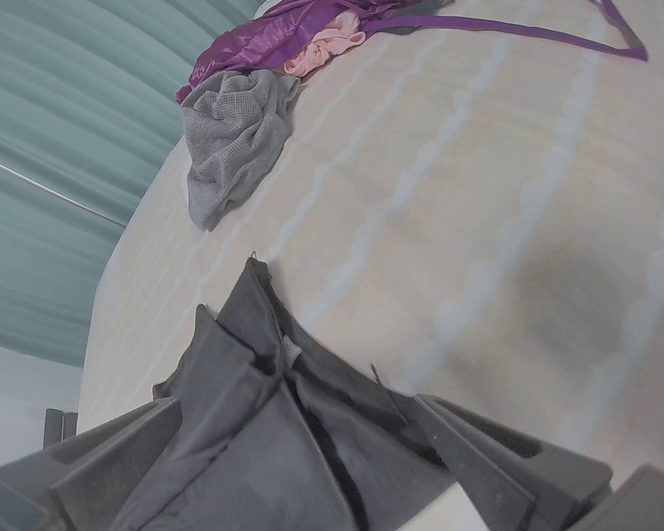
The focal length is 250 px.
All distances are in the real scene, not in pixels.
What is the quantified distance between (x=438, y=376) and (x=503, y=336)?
3.7 centimetres

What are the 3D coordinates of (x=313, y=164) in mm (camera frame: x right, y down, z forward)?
(-17, -100, 242)

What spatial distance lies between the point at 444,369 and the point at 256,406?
12.2 centimetres

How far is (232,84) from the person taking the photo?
253 millimetres

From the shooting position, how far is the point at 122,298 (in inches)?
20.50

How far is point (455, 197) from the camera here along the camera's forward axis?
0.491 feet

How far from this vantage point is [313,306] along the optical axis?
0.587ft

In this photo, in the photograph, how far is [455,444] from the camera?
6.4 cm

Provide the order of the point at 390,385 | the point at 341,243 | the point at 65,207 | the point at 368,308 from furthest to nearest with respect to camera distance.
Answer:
1. the point at 65,207
2. the point at 341,243
3. the point at 368,308
4. the point at 390,385

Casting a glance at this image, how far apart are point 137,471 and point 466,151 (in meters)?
0.230

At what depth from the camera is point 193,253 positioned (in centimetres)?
32.9

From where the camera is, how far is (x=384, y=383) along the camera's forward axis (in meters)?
0.132

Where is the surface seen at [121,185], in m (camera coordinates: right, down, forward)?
(-1.172, -0.479, 1.101)

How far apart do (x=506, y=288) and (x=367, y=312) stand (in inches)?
3.07

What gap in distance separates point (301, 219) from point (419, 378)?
15.8cm

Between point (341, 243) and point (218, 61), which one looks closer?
point (341, 243)

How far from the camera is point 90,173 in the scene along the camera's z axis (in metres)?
0.964

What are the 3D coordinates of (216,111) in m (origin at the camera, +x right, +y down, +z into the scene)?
(-0.132, -0.189, 0.258)

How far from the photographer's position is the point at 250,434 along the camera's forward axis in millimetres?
149

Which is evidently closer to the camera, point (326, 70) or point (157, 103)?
point (326, 70)

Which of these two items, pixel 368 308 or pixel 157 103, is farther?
pixel 157 103

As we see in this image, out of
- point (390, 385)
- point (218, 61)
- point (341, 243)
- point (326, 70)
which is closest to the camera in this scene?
point (390, 385)

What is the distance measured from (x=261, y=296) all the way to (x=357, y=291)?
0.074m
